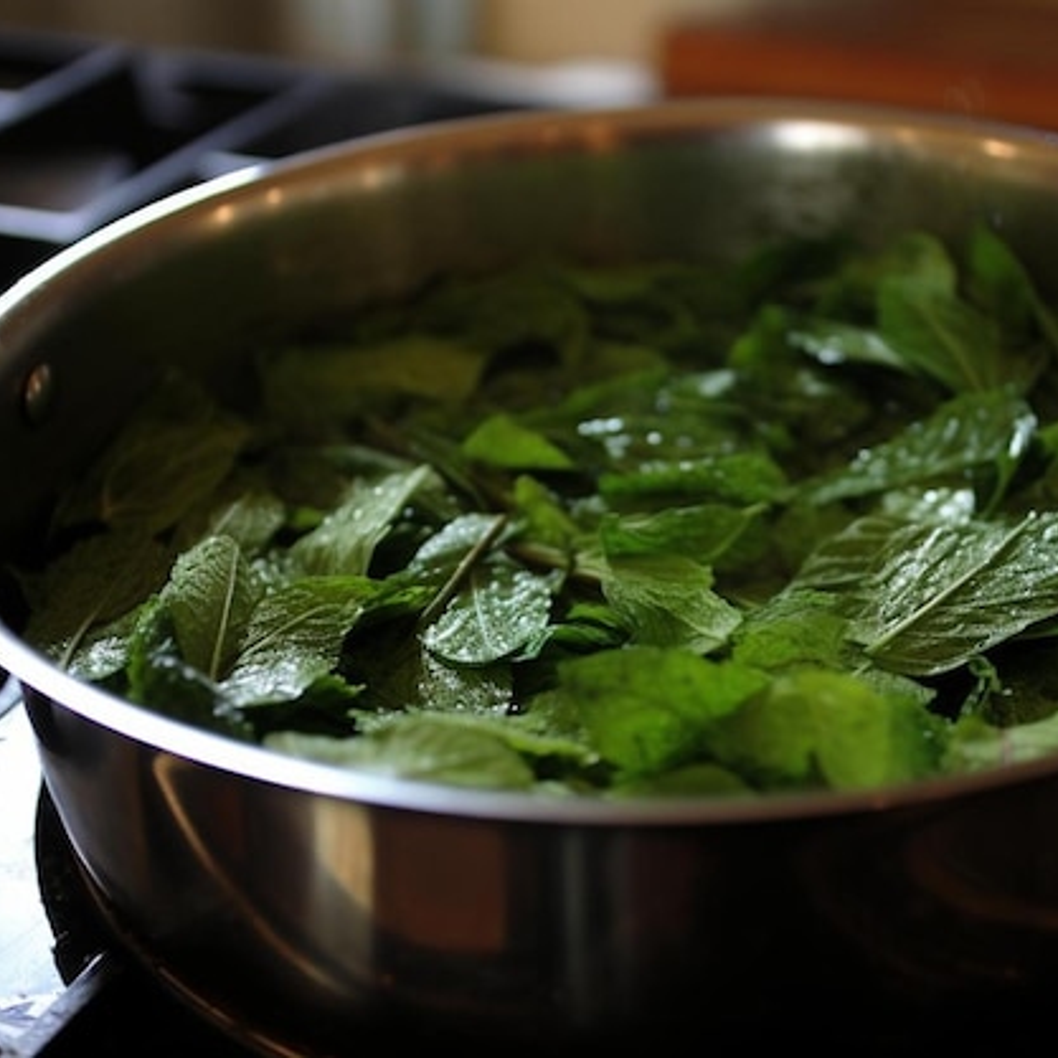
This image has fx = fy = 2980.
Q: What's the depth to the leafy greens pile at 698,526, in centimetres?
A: 55.6 cm
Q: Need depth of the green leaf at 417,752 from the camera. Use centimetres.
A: 46.0 cm
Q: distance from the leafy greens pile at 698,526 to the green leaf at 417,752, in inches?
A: 4.4 in
